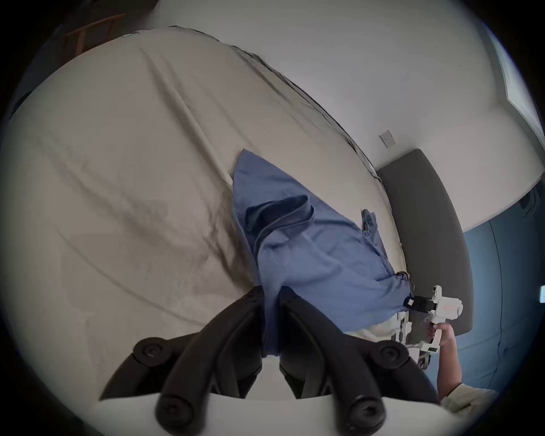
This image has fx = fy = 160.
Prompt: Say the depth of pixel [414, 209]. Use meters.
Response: It's about 0.896 meters away.

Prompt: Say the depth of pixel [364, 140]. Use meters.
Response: It's about 1.080 meters away.

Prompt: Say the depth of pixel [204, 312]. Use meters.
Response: It's about 0.157 meters away.

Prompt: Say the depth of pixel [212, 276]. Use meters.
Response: It's about 0.180 meters away.

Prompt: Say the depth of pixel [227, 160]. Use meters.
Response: It's about 0.257 meters away.

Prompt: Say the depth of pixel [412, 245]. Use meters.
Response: It's about 0.841 meters away.

